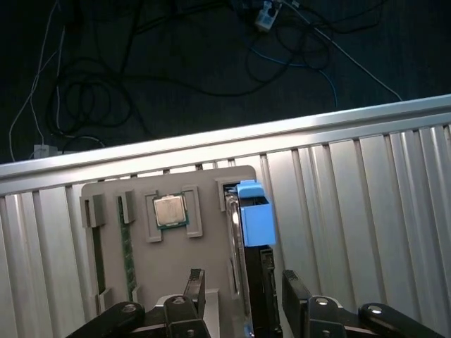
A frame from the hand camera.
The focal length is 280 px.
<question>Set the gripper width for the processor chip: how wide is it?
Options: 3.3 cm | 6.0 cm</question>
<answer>3.3 cm</answer>
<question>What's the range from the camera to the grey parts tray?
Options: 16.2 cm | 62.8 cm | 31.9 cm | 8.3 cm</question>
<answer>31.9 cm</answer>
